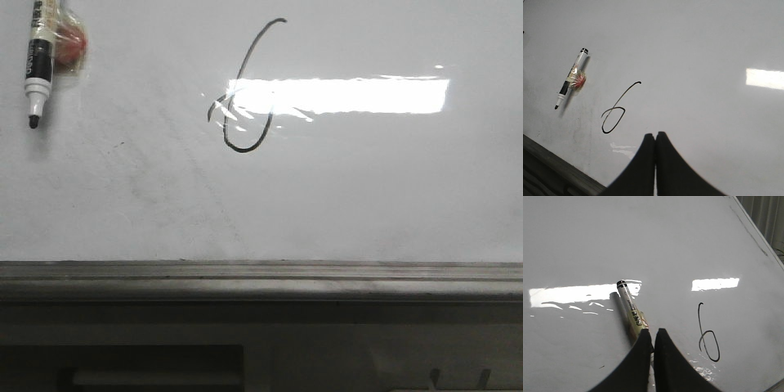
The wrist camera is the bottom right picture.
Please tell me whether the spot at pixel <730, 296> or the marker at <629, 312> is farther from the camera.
spot at pixel <730, 296>

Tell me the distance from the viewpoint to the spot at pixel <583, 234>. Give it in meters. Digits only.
0.32

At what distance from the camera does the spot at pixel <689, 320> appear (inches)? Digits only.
13

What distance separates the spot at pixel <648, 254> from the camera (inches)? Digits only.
15

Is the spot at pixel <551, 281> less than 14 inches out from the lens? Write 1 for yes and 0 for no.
1

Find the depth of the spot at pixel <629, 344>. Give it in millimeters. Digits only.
269

